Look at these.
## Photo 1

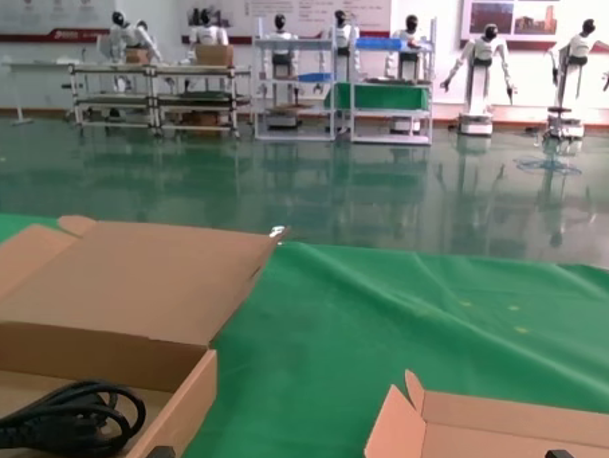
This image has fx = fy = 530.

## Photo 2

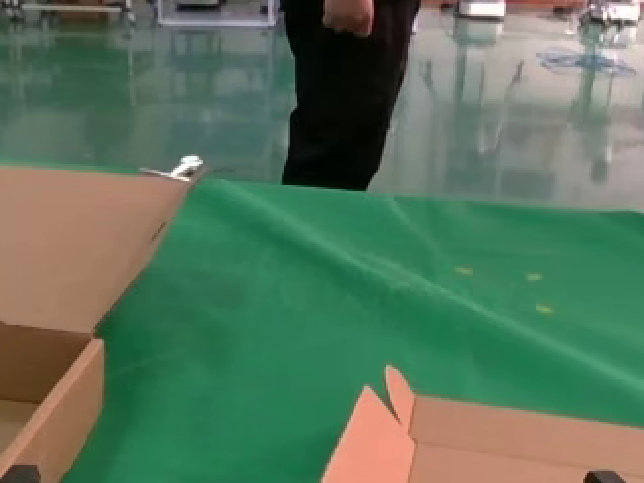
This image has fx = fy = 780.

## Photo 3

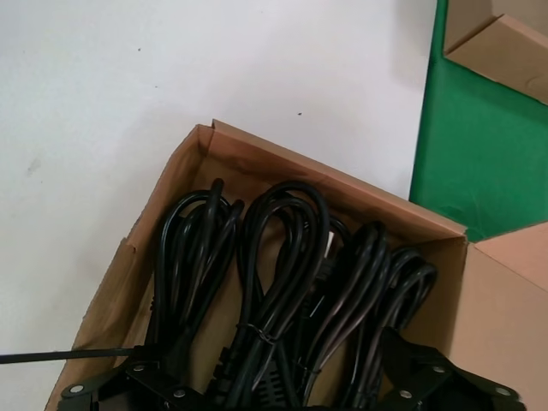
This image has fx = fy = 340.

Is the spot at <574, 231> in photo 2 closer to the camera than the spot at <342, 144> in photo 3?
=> No
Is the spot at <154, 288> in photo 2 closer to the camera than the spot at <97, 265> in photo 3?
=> No
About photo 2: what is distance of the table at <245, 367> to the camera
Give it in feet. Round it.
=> 2
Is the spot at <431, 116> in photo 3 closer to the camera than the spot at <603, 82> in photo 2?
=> Yes
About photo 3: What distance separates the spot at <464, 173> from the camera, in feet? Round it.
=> 1
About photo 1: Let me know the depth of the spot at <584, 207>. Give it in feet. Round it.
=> 10
